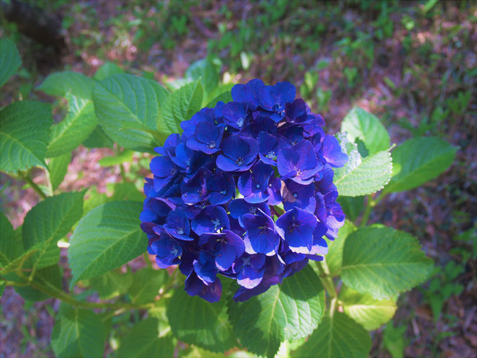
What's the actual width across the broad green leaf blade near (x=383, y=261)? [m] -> 0.069 meters
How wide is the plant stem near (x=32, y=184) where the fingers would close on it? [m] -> 0.005 meters
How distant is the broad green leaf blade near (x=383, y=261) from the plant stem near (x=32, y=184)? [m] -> 0.296 meters
